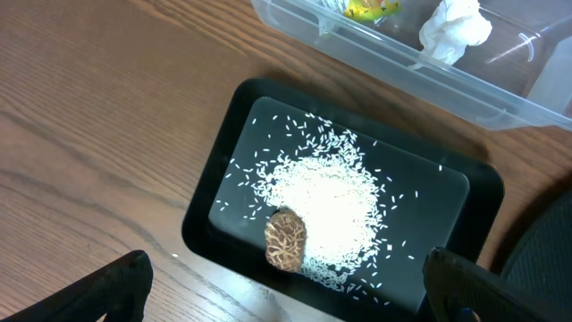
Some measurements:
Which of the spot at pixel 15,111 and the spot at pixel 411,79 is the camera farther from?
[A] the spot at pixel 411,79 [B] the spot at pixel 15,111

[B] the spot at pixel 15,111

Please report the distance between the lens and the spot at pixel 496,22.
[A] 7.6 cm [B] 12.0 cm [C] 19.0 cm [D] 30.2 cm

[D] 30.2 cm

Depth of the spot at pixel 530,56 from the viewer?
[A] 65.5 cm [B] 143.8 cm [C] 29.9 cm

[C] 29.9 cm

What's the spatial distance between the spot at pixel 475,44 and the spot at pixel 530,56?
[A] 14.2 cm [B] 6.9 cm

[B] 6.9 cm

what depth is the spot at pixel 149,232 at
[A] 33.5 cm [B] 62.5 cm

[A] 33.5 cm

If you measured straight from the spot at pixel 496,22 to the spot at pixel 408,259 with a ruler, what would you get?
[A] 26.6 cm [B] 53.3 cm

[A] 26.6 cm

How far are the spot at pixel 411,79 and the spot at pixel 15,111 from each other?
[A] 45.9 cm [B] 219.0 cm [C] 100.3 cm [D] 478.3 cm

[A] 45.9 cm

